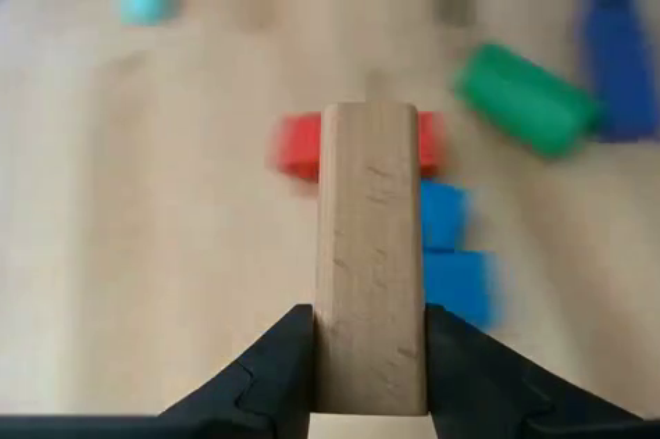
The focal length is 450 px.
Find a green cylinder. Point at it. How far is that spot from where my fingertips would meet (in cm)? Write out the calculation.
Where the fingertips would meet: pixel (366, 332), depth ≈ 11.0 cm
Green cylinder: pixel (545, 111), depth ≈ 19.4 cm
Ahead = object depth - fingertip depth = 19.4 - 11.0 = 8.4 cm
Right of the fingertips ≈ 8.5 cm
Down from the fingertips ≈ -8.1 cm
Total distance = √(ahead² + right² + down²) = √(8.4² + 8.5² + (-8.1)²) = 14.4 cm
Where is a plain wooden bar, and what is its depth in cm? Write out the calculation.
Pixel: (368, 299)
Opposite edges: (370, 103), (370, 413)
Apparent span = 413 - 103 = 310 px
True span ≈ 7.1 cm
Depth = focal length · true span / apparent span = 450 · 7.1 / 310 = 10.3 cm
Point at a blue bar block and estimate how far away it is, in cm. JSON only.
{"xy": [613, 32], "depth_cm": 20.8}
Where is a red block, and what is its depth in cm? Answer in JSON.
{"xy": [298, 159], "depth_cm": 21.9}
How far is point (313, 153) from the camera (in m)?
0.218
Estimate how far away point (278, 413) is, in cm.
6.3
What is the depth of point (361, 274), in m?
0.103
